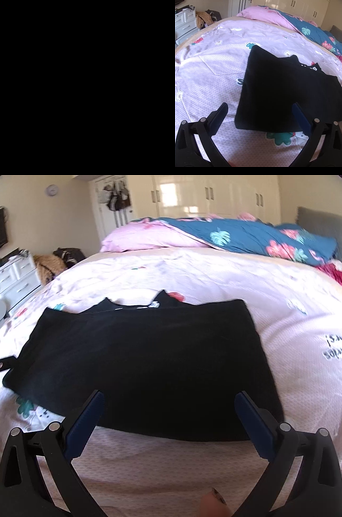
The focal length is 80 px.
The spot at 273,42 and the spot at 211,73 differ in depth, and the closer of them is the spot at 211,73.
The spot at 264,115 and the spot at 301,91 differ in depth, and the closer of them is the spot at 264,115.
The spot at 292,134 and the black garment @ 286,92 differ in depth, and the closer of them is the spot at 292,134.
